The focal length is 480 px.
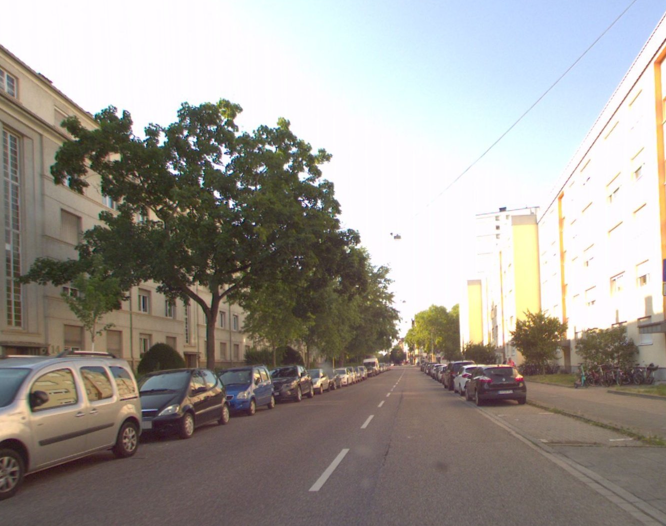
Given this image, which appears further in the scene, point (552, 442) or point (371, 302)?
point (371, 302)

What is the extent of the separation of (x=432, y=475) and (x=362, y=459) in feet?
5.47

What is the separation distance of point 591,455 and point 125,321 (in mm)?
31200

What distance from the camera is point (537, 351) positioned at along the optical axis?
30.9 m

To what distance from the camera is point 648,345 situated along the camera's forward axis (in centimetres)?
2161

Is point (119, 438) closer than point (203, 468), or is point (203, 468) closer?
point (203, 468)

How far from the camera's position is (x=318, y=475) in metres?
6.51

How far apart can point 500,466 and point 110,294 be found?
47.6 feet

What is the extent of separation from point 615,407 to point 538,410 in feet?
7.26

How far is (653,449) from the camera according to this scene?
6.70m

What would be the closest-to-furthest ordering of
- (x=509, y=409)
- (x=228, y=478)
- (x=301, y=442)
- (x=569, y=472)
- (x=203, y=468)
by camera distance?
(x=569, y=472) < (x=228, y=478) < (x=203, y=468) < (x=301, y=442) < (x=509, y=409)

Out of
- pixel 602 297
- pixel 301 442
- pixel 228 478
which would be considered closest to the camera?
pixel 228 478

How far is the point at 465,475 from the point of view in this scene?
5.96m

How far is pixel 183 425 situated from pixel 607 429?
914 cm

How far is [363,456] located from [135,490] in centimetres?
337

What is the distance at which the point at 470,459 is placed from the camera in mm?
7012

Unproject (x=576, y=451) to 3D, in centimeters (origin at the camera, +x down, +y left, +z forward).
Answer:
(307, -410, 726)

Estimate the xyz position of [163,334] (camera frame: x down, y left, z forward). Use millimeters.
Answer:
(5395, 12096, 37453)

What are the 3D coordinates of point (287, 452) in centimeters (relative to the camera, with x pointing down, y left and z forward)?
(328, 78, 832)

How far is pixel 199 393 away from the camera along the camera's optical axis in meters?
11.7

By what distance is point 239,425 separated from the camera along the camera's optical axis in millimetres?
12852

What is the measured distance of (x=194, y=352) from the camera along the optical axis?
1671 inches

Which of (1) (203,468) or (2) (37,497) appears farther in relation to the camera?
(1) (203,468)
